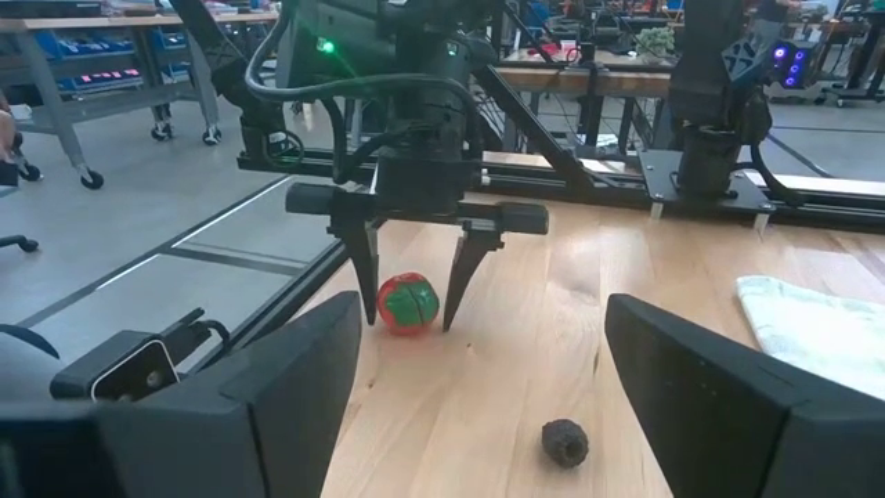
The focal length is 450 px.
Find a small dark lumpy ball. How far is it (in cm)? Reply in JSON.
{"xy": [563, 436], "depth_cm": 23.1}
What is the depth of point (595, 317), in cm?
34.7
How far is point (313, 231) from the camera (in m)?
2.332
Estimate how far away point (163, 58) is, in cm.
365.6
